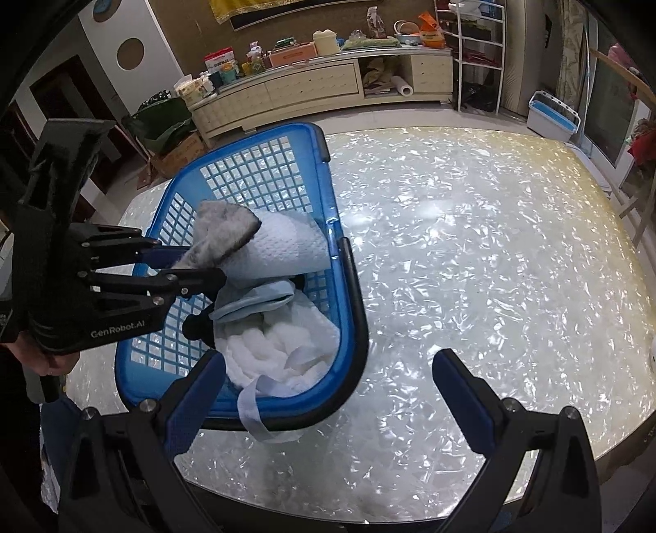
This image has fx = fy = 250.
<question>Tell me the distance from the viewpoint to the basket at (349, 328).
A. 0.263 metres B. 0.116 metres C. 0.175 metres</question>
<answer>B. 0.116 metres</answer>
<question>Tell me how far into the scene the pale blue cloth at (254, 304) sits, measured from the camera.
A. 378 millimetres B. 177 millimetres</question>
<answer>B. 177 millimetres</answer>
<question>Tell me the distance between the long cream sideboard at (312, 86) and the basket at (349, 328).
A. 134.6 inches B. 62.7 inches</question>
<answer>B. 62.7 inches</answer>
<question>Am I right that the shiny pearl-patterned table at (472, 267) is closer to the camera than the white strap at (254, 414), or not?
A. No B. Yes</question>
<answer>A. No</answer>
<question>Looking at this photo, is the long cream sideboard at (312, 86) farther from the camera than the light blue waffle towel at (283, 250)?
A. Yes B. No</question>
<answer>A. Yes</answer>
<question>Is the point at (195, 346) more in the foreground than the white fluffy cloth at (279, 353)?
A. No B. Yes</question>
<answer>A. No</answer>
